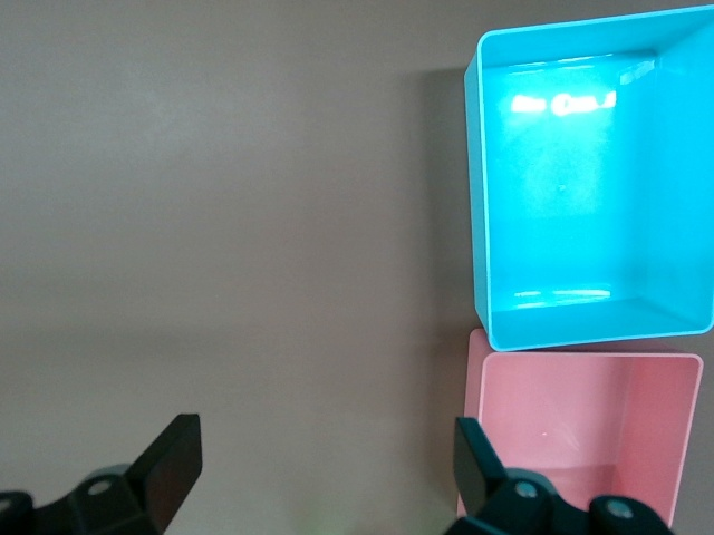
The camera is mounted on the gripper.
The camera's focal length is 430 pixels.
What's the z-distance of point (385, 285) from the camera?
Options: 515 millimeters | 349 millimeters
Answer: 515 millimeters
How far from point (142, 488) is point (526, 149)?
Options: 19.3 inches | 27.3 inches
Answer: 19.3 inches
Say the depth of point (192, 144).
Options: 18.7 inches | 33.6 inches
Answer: 18.7 inches
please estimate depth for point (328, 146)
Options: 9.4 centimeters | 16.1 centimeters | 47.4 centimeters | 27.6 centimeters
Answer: 47.4 centimeters
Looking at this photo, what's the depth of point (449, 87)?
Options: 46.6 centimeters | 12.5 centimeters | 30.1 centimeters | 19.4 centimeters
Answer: 46.6 centimeters
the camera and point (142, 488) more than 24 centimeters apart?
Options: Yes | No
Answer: No
